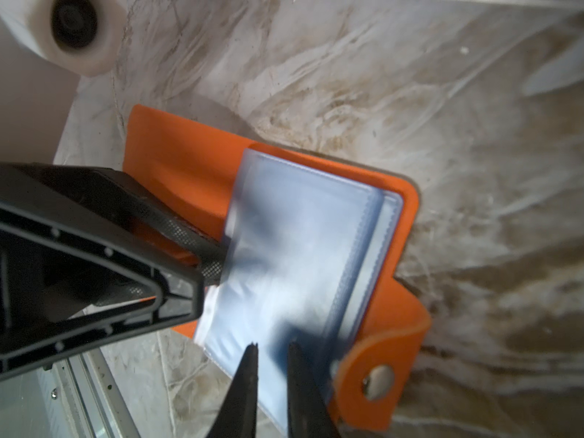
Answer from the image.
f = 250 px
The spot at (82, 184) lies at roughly 0.110 meters from the camera.
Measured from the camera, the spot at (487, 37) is 0.076 meters away.
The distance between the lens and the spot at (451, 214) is 0.079 meters.
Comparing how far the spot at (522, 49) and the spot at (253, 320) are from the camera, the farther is the spot at (253, 320).
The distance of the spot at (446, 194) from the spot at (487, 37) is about 0.044 meters.
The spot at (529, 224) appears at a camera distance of 0.070 meters.
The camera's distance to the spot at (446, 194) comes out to 0.080 meters.
